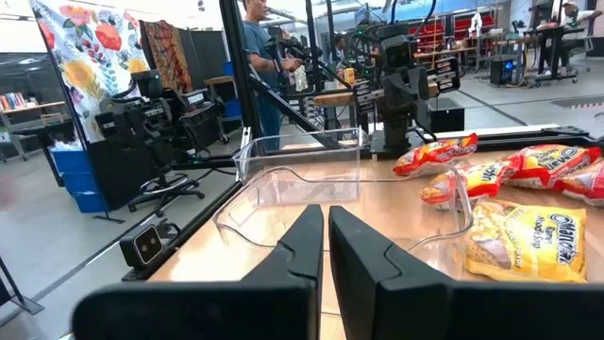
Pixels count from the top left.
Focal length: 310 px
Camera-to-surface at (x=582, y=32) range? approx. 4.64 m
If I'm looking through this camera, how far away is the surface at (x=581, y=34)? approx. 4.70 m
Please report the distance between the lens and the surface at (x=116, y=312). approx. 0.03 m
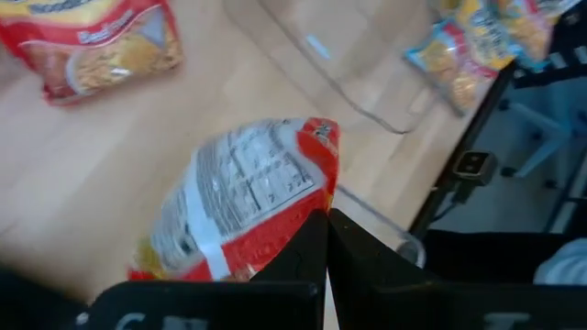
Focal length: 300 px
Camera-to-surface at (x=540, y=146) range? approx. 1.77 m
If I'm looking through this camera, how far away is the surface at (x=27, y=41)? approx. 0.24 m
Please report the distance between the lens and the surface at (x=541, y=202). approx. 1.86 m
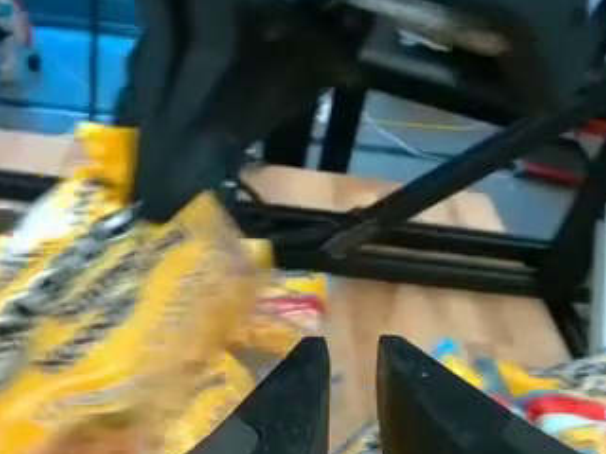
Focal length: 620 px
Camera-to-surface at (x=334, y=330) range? approx. 0.49 m
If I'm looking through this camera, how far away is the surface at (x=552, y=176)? approx. 2.72 m
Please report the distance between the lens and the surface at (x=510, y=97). approx. 0.17 m
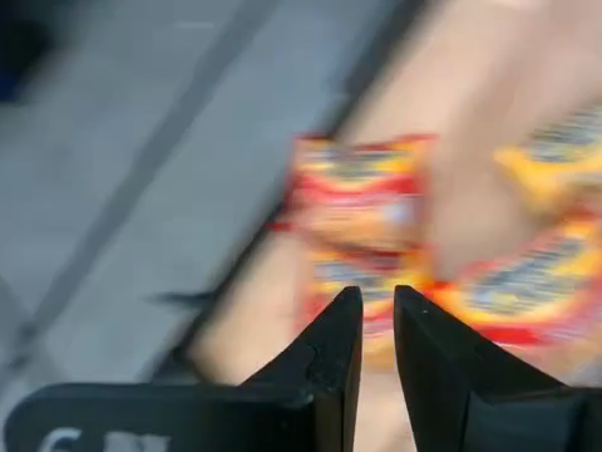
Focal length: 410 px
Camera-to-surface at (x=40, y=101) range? approx. 2.37 m
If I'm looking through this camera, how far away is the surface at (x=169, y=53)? approx. 2.04 m
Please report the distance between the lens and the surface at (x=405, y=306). approx. 0.09 m
